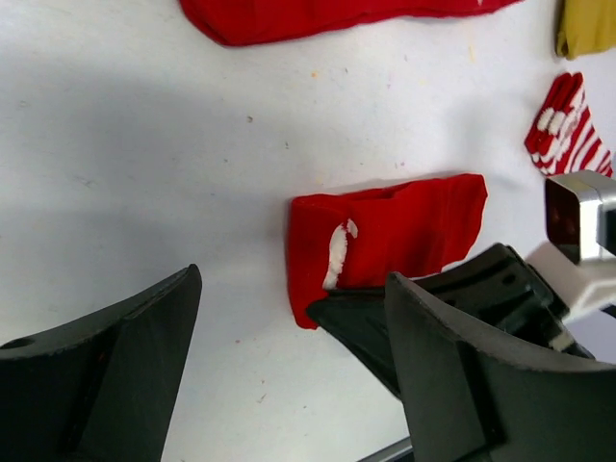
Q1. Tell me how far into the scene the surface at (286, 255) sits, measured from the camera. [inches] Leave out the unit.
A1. 8.8

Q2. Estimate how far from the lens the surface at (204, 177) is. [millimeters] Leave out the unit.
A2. 177

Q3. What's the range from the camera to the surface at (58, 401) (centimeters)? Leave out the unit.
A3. 6.6

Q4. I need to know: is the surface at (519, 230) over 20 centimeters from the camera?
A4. yep

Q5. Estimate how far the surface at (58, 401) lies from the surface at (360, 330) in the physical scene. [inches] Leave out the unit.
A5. 7.0

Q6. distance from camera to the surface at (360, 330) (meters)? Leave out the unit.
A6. 0.223

